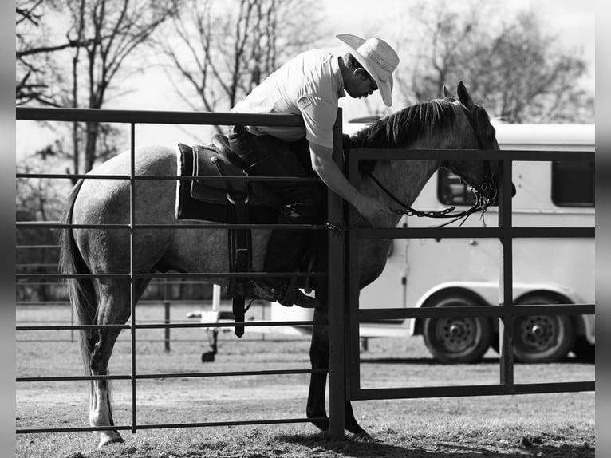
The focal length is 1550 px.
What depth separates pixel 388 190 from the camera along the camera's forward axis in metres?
9.40

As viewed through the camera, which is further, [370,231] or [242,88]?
[242,88]

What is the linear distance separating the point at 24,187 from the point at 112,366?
53.8 feet

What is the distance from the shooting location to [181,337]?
27.9 meters

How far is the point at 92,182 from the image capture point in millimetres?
9242

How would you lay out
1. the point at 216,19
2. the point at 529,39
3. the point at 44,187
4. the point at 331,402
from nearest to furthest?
the point at 331,402 → the point at 44,187 → the point at 216,19 → the point at 529,39

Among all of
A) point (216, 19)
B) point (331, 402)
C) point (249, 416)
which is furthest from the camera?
point (216, 19)

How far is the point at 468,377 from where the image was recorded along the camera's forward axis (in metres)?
18.5

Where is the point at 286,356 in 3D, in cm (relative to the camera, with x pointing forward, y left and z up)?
(2269, 27, -186)

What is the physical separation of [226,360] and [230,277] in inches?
507

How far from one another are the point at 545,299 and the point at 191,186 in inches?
503

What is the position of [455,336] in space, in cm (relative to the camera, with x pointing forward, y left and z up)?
(2112, -203, -146)

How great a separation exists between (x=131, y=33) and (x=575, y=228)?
3005cm

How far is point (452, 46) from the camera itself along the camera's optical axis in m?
50.0

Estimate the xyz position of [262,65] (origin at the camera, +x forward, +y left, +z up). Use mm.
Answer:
(41437, 1160, 4352)

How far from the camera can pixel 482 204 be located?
31.5 ft

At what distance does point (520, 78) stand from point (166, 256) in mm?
43410

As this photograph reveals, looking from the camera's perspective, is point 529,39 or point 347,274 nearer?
point 347,274

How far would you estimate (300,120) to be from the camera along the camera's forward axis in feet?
27.6

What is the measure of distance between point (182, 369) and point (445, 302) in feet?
12.8

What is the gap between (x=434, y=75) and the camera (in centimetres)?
4953

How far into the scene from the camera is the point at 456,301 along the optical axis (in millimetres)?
20781

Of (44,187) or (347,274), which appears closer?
(347,274)
